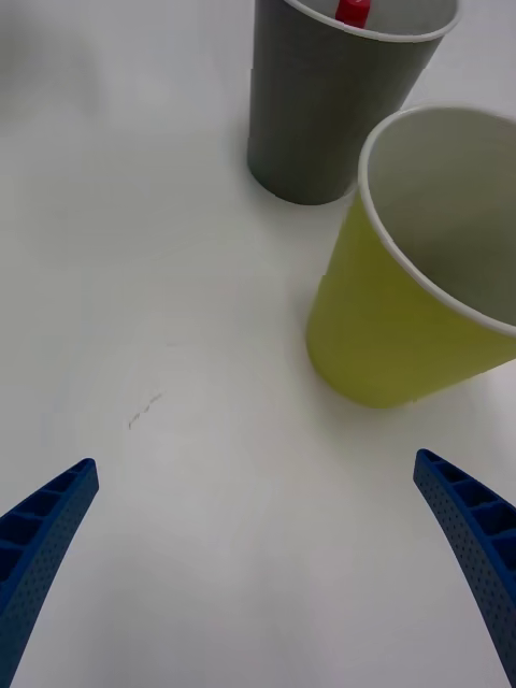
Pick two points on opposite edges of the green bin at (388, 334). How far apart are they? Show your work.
Real size ≈ 25.1 cm
Edges: (411, 110), (411, 401)
Apparent size = 401 - 110 = 291 px
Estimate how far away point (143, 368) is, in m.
0.424
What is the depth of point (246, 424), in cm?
42.5
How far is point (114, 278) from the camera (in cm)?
46.0
